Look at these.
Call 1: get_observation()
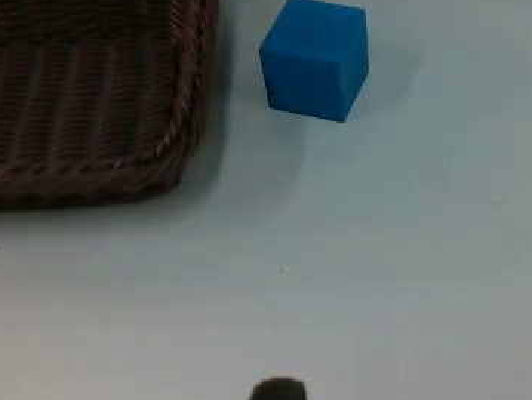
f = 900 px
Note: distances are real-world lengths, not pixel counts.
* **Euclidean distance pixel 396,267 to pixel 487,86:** 5.7 inches
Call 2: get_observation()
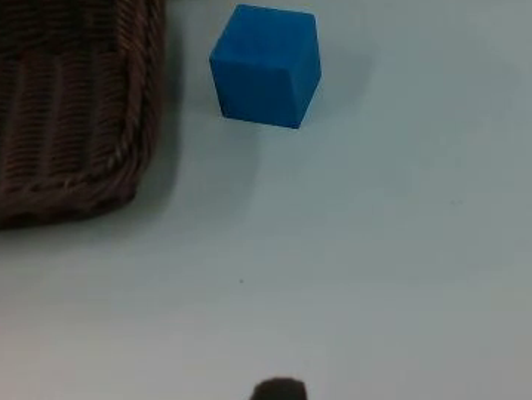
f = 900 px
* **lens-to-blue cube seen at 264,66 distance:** 19.9 inches
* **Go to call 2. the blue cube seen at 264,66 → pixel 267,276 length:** 4.7 inches
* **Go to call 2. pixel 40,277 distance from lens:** 19.4 inches
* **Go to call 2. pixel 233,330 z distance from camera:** 17.9 inches
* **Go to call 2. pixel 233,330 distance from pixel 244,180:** 3.9 inches
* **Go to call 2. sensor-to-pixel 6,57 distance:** 23.3 inches
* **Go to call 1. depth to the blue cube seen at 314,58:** 19.9 inches
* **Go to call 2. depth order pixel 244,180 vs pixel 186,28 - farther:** pixel 186,28
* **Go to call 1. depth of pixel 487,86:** 21.3 inches
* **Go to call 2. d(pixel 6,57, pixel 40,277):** 6.7 inches
